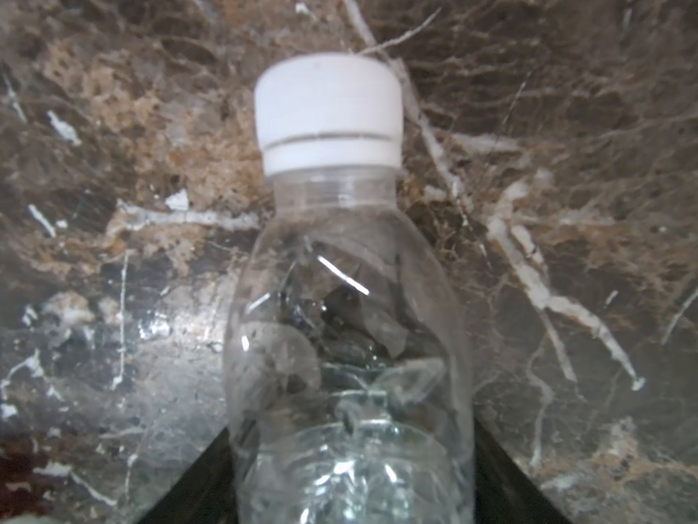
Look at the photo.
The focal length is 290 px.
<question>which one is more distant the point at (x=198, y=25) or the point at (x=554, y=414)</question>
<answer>point at (x=554, y=414)</answer>
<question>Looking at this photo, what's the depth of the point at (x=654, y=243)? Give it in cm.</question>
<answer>9.2</answer>
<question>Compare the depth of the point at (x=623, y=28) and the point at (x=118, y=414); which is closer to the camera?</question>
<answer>point at (x=623, y=28)</answer>
